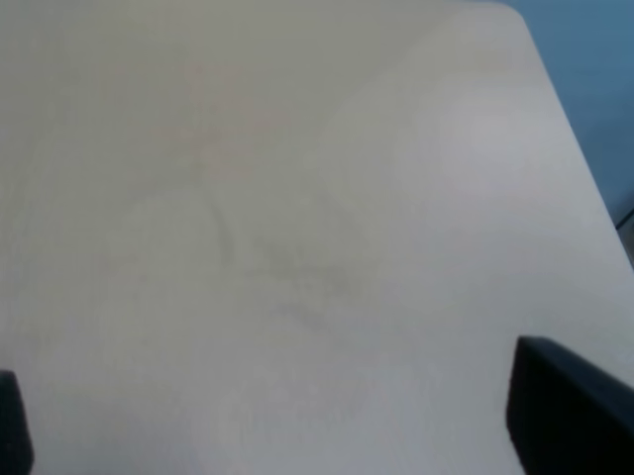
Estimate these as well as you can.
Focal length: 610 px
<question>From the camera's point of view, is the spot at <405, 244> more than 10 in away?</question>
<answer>Yes.</answer>
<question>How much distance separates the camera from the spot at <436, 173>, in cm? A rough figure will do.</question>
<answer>51 cm.</answer>
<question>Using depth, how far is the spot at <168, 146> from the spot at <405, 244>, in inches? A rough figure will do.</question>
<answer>8 in.</answer>
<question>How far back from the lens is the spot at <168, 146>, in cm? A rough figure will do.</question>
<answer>50 cm.</answer>
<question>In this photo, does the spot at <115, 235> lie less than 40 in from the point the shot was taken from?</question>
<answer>Yes.</answer>
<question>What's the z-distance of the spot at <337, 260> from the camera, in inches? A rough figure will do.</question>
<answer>18 in.</answer>
